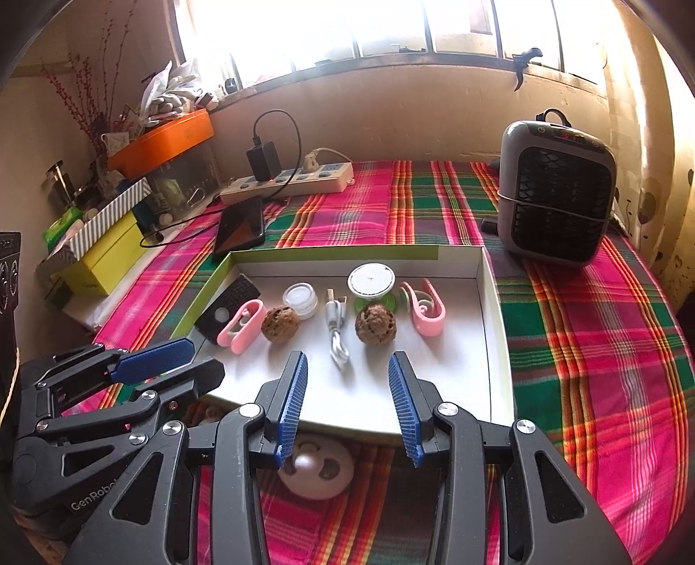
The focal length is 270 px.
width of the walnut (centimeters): 3
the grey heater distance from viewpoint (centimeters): 16
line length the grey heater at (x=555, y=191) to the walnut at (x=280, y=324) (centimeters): 25
